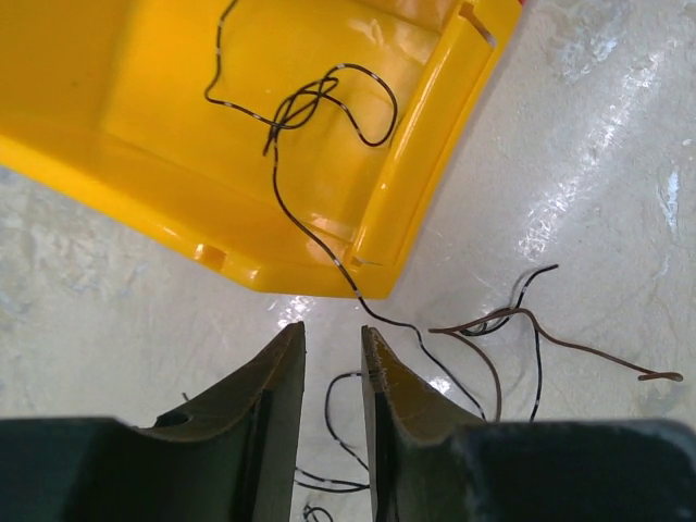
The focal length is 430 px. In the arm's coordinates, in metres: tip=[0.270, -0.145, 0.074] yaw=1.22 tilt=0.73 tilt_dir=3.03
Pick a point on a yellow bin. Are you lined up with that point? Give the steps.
Yellow bin: at (164, 65)
Where the gripper would land if lowered straight down: (362, 298)
Gap right in the image: about -0.095 m
Gap up in the image: about 0.111 m
Image right, in the arm's axes = (cos(yaw), sin(yaw)) = (cos(1.22), sin(1.22)) = (0.344, 0.939)
Image up, in the arm's axes = (-sin(yaw), cos(yaw)) = (-0.939, 0.344)
Move = gap right * image right + gap up * image up = -0.095 * (0.344, 0.939) + 0.111 * (-0.939, 0.344) = (-0.137, -0.051) m
New position = tip + move = (0.270, -0.145) + (-0.137, -0.051) = (0.133, -0.196) m
Distance to move = sqrt((-0.137)^2 + (-0.051)^2) = 0.146 m
Lined up (within 0.02 m)? 0.146 >= 0.02, so no
